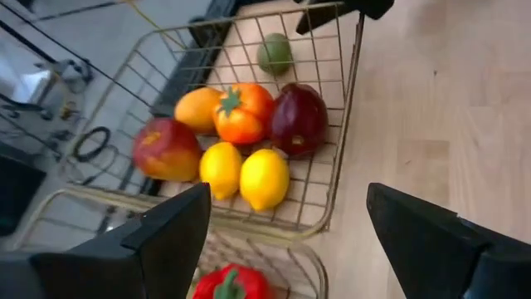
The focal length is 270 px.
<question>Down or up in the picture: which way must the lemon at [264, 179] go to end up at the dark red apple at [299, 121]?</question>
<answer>up</answer>
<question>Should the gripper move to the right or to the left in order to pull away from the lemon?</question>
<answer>right</answer>
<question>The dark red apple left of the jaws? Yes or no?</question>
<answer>No.</answer>
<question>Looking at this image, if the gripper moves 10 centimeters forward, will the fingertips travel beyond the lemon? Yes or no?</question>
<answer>No.</answer>
